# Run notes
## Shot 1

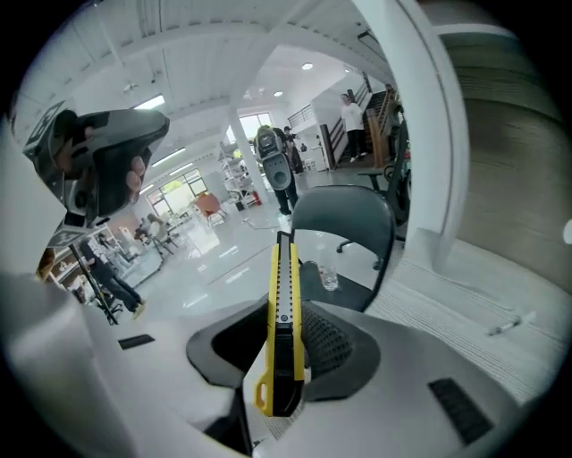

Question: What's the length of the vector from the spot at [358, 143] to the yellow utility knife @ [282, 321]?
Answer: About 451 cm, straight-line.

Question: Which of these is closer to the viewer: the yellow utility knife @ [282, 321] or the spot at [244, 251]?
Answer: It looks like the yellow utility knife @ [282, 321] is nearer.

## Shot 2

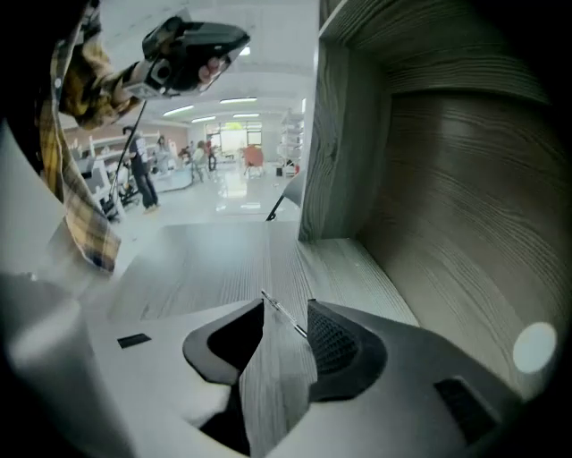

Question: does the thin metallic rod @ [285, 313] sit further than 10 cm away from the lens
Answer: yes

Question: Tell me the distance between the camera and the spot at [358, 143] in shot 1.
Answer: Estimated at 315 cm.

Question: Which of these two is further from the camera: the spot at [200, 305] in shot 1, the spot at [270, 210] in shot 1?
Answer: The spot at [270, 210] in shot 1, it's more distant.

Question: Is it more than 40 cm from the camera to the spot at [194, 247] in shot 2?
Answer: no

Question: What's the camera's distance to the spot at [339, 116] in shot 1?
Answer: Roughly 335 cm from the viewpoint.

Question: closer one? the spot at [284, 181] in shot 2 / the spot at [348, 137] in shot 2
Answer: The spot at [348, 137] in shot 2 is closest.

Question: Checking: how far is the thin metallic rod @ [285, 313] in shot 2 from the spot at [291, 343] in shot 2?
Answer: 3 cm or so.

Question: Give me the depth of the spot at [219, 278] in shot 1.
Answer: About 157 cm.

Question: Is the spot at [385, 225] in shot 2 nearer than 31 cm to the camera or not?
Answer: yes

